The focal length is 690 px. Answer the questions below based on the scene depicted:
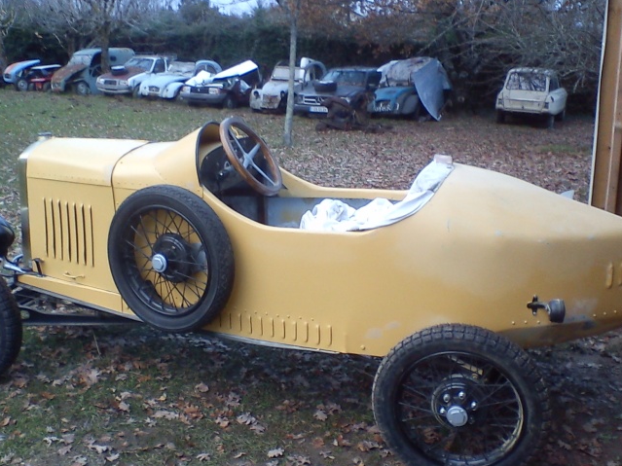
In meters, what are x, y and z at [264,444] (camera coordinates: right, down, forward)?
(-0.26, 1.19, 3.89)

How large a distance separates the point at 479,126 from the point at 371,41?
4.29 metres

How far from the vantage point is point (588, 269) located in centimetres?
347

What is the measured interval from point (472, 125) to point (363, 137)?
527 cm

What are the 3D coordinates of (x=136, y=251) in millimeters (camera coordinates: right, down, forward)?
(-1054, 112, 4146)

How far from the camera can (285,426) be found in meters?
4.08

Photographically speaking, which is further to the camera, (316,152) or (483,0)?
(483,0)

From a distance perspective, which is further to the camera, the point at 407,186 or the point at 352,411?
the point at 407,186

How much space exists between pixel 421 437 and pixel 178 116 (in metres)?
16.2

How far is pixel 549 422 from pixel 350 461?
3.53 ft

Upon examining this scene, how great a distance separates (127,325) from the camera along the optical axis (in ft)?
15.5

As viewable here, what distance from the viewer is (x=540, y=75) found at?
19.4m

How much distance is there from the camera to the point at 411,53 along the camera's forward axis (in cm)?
2417

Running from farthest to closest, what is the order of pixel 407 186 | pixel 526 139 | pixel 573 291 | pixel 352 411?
1. pixel 526 139
2. pixel 407 186
3. pixel 352 411
4. pixel 573 291

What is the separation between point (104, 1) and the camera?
27546 mm

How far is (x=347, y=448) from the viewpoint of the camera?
3859 millimetres

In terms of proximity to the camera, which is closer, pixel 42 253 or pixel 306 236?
pixel 306 236

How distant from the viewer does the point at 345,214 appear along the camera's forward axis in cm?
428

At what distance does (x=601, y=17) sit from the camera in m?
13.1

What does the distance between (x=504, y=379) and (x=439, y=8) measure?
57.1 feet

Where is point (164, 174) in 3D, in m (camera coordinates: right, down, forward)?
(-0.88, -0.35, 4.09)

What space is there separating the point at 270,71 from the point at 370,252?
25.3 metres

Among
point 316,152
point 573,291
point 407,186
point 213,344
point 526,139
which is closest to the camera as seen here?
point 573,291
